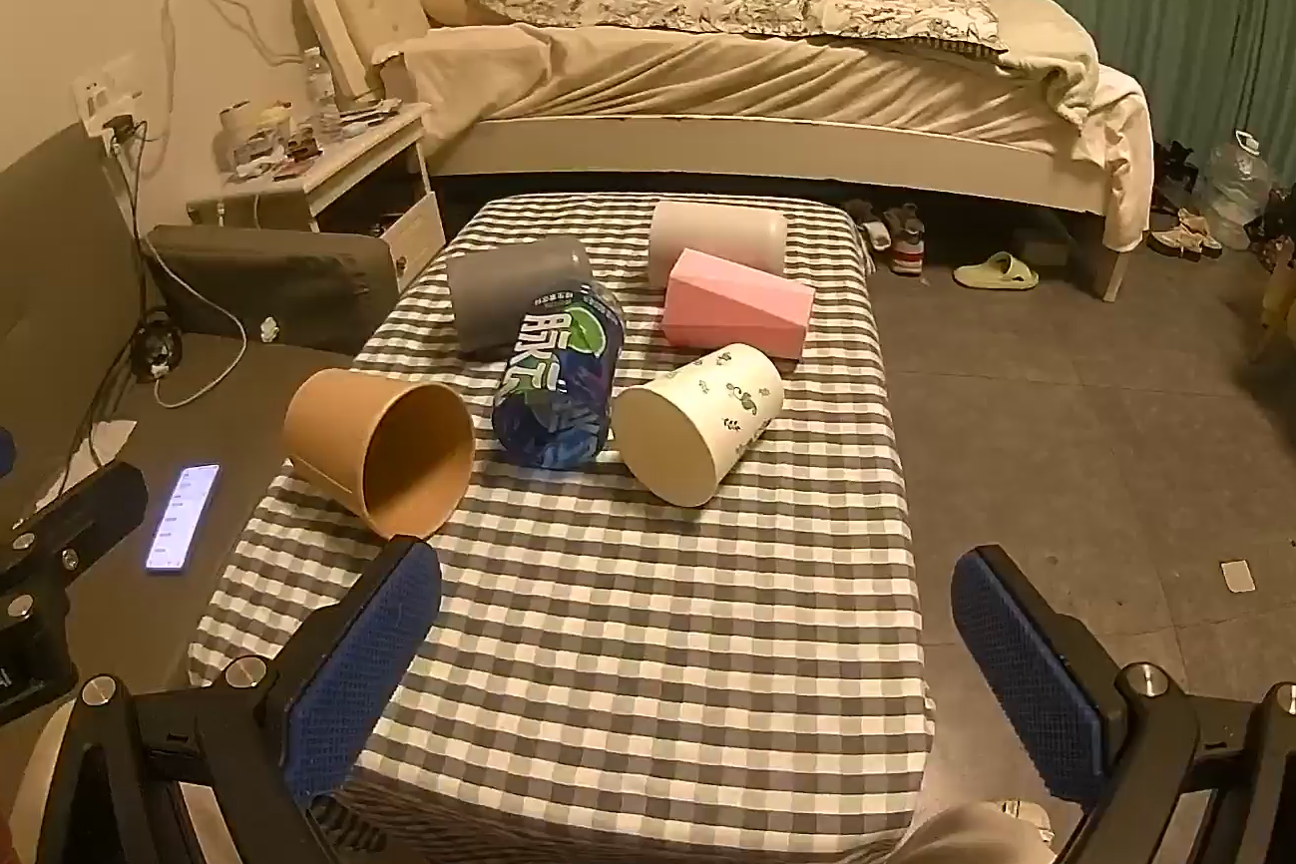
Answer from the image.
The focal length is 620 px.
Prompt: If a scanner bar swept this photo starting at its right side, which would it pass over later, the whitish cup located at (719, 235) or the lit phone?
Response: the lit phone

Prompt: If some code reports x(the grey cup located at (509, 285)) < x(the lit phone) for this photo, which way across the image, right or left, does its x-axis run?
Response: left

Prompt: Which way would a fan aimed from the grey cup located at (509, 285) at the whitish cup located at (719, 235) push the air, right or left as seen by the camera?
Response: right

Prompt: Someone ordered these by distance from the lens, farthest first: the lit phone, then the white patterned cup located at (699, 420). Is that wrong or correct?
Response: correct

